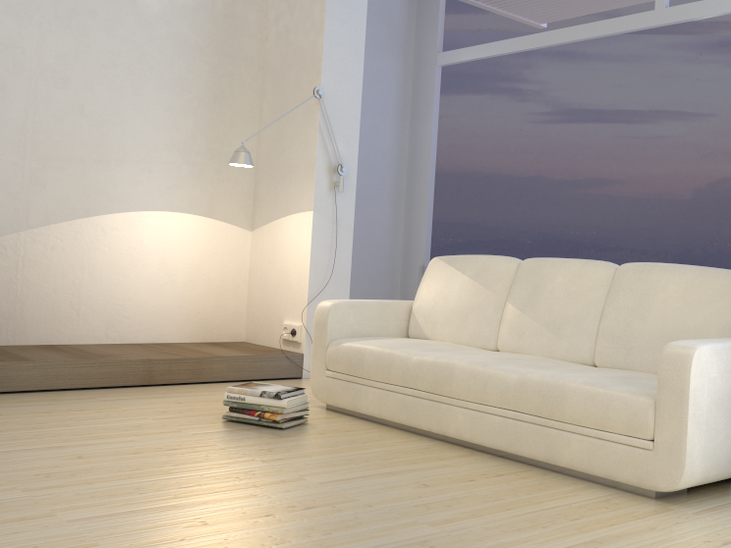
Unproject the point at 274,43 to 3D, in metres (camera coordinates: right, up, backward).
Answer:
(-0.64, 1.61, -6.05)

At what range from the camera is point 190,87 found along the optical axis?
19.0ft

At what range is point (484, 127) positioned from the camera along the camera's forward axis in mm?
11754

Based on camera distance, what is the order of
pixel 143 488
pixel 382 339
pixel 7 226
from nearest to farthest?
pixel 143 488 → pixel 382 339 → pixel 7 226

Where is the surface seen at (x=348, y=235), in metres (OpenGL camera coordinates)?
(-0.12, 0.26, -5.84)

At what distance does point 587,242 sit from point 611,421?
28.2ft

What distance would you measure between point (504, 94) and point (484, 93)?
0.26 metres

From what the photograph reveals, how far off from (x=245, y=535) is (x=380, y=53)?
6653mm

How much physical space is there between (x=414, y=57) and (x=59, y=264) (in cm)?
467

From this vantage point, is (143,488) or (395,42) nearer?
(143,488)

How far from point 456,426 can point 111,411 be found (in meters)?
1.62

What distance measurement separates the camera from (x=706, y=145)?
11.3 meters

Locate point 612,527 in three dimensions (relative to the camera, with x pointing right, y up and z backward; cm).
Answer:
(77, -79, -275)

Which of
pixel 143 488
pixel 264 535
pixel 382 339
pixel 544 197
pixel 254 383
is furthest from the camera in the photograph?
pixel 544 197

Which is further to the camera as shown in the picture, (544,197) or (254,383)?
(544,197)

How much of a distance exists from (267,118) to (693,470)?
395cm

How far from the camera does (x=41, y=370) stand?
455 centimetres

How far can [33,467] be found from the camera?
3.04 metres

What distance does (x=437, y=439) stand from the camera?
3964mm

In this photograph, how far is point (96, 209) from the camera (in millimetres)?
5424

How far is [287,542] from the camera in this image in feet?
7.93

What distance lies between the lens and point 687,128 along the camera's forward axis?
11329 mm

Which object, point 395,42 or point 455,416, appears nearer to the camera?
point 455,416
